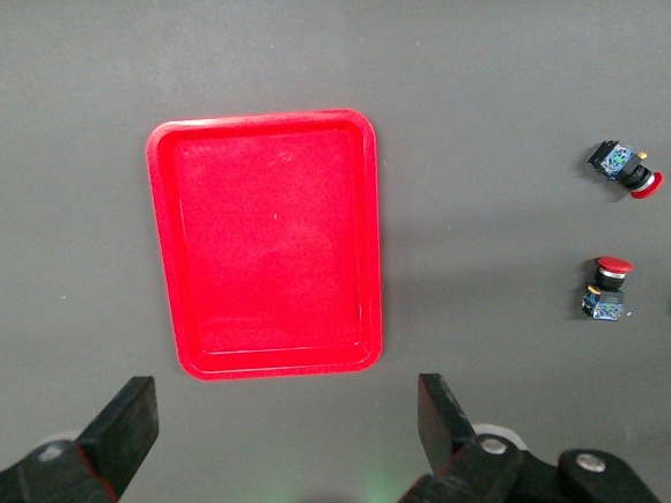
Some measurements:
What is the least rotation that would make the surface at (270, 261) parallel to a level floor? roughly 0 degrees
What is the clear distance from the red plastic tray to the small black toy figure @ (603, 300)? roughly 26 cm
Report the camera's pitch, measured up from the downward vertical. roughly 16 degrees
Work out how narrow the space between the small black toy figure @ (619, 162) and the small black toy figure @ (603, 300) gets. roughly 8 cm
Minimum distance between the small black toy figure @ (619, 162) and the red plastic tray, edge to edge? roughly 26 cm
